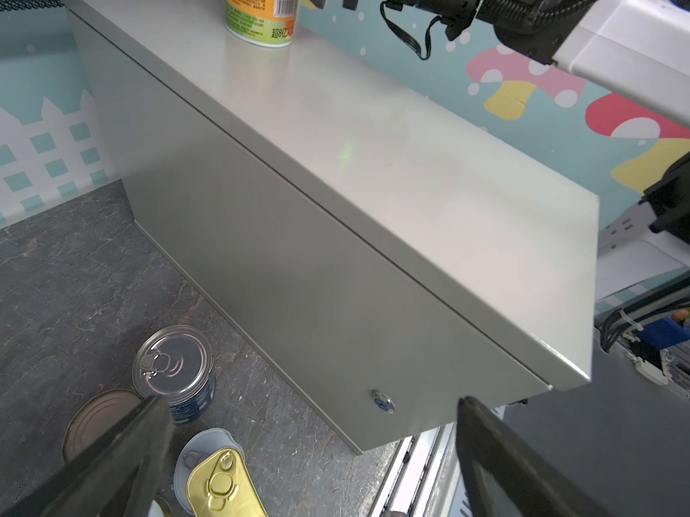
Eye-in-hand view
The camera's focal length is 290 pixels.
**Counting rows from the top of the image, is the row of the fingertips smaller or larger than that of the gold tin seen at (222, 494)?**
Smaller.

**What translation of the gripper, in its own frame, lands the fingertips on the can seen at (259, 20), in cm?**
4.5 left, then 14.9 up, then 28.9 forward

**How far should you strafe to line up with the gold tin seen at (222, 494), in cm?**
8.1 left

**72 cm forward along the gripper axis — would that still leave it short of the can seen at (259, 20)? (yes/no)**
No.

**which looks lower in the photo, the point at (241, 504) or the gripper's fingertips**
The point at (241, 504).

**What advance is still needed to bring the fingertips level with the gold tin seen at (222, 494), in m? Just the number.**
0.087

